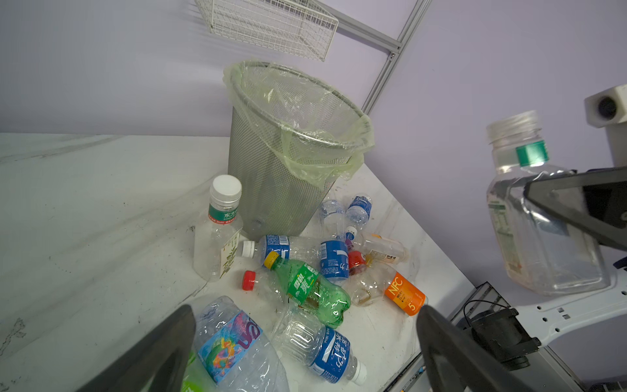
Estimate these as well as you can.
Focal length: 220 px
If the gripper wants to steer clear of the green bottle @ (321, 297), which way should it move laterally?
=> left
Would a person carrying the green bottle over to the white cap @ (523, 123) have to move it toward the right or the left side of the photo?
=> right
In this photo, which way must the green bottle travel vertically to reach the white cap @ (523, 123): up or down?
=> up
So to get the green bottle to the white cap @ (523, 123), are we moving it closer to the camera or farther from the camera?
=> closer
